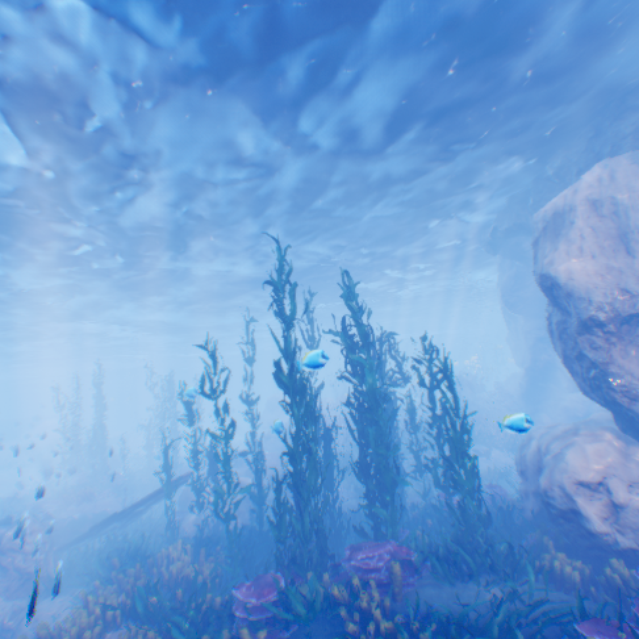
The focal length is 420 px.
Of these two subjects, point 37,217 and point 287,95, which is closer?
point 287,95

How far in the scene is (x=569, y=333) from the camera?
9.86 metres

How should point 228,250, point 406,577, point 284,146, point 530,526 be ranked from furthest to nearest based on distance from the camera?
point 228,250
point 284,146
point 530,526
point 406,577

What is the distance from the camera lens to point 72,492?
22.2 metres

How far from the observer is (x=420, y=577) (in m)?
8.98

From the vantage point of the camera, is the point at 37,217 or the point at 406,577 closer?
the point at 406,577

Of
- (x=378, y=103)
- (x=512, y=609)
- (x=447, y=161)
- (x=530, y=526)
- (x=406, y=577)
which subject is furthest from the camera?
(x=447, y=161)

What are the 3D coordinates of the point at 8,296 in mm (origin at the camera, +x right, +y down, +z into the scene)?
(-18140, -1437, 25460)

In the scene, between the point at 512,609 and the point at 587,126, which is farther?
the point at 587,126

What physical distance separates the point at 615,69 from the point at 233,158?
11473 millimetres

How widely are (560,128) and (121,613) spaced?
1842 centimetres

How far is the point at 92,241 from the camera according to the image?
1889 centimetres

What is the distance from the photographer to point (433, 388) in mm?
11273

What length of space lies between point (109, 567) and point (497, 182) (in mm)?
19716

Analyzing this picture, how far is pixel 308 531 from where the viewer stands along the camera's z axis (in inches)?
364

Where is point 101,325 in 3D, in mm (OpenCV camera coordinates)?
(-18280, 376, 36458)

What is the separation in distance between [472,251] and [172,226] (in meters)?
19.0

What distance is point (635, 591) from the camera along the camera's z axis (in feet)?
22.5

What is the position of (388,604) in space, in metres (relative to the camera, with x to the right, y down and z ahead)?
(1.22, 4.94, 7.51)

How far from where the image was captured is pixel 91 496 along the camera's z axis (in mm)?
22416

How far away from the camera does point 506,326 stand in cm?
3269

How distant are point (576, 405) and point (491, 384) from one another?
43.9 meters

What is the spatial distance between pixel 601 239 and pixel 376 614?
1028cm
